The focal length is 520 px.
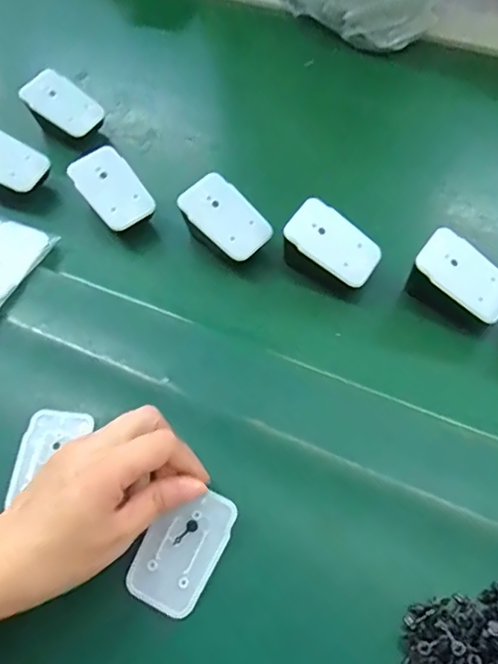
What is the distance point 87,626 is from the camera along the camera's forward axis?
0.291 meters

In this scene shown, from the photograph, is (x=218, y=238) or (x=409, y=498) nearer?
(x=409, y=498)

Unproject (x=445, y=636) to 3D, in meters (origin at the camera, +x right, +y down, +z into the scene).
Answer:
(0.105, 0.163, 0.279)

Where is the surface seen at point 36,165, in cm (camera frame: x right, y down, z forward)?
(-17.6, -13.8, 43.1)

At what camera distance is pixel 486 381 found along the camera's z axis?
36.7 cm

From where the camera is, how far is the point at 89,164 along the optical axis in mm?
405

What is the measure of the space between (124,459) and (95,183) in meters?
0.227

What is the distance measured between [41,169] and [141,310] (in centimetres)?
15.1

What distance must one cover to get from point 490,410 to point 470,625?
138 millimetres

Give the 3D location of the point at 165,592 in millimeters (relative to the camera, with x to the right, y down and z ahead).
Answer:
(-48, 149, 298)

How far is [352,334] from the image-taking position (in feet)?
1.245

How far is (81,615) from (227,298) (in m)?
0.230

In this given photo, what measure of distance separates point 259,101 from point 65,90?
0.307m

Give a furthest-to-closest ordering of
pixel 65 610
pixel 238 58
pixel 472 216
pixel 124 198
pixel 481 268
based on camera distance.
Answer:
pixel 472 216
pixel 238 58
pixel 124 198
pixel 481 268
pixel 65 610

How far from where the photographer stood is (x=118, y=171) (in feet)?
1.336

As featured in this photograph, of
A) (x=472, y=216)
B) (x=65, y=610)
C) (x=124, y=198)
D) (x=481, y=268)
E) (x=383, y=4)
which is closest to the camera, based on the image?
(x=65, y=610)

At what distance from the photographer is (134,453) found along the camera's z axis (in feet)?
0.925

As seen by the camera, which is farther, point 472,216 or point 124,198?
point 472,216

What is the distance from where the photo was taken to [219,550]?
1.008 ft

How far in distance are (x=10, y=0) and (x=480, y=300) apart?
687 millimetres

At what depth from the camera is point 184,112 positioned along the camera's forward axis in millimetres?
680

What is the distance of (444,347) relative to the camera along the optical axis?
37.7cm

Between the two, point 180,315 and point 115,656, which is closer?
point 115,656
